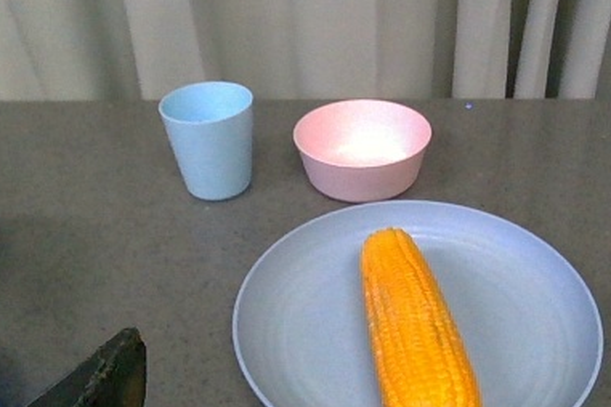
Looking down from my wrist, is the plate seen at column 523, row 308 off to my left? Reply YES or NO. NO
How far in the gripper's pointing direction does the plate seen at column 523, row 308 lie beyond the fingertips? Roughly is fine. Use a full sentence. Along where the gripper points, the separation between its tips and the plate seen at column 523, row 308 is 10 inches.
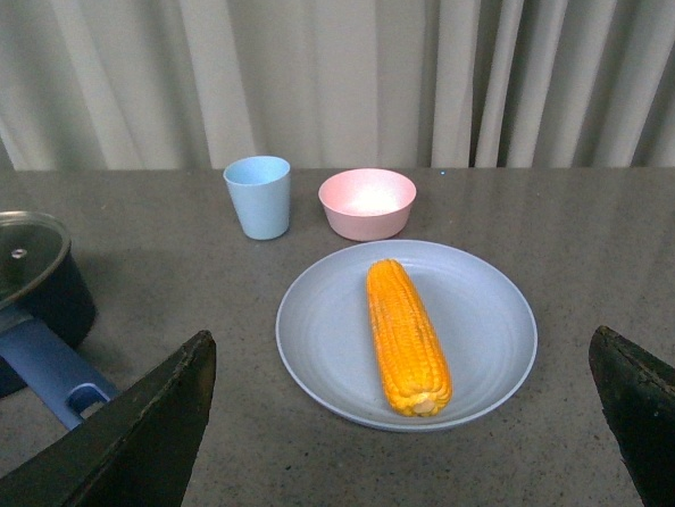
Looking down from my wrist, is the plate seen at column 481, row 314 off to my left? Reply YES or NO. NO
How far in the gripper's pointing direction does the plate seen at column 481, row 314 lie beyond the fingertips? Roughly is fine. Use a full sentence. Along where the gripper points, the separation between its tips and the plate seen at column 481, row 314 is 10 inches.
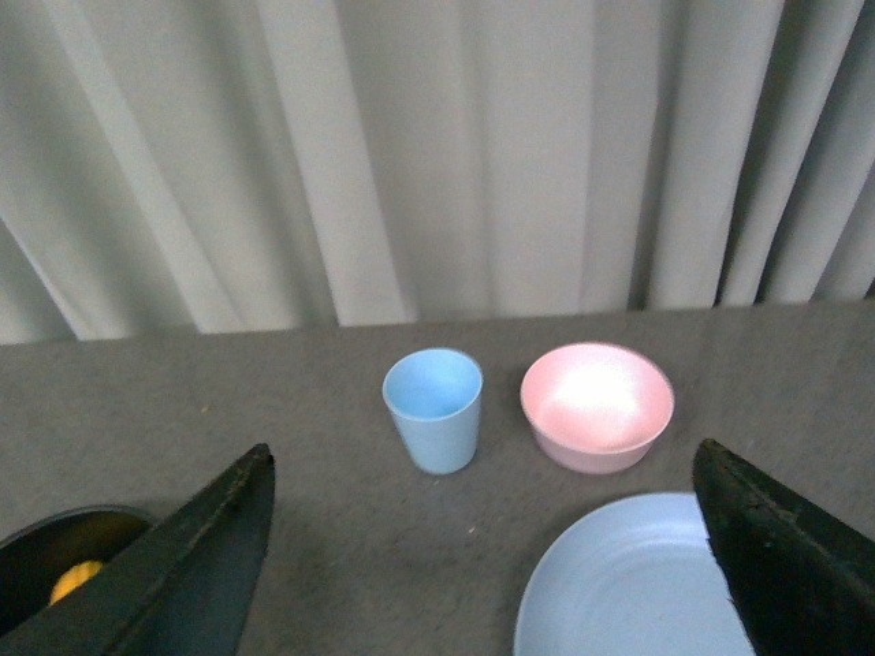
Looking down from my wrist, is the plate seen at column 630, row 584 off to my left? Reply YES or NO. NO
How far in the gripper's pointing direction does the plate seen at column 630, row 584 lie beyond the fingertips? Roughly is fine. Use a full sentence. Along where the gripper points, the separation between its tips and the plate seen at column 630, row 584 is 6 inches.
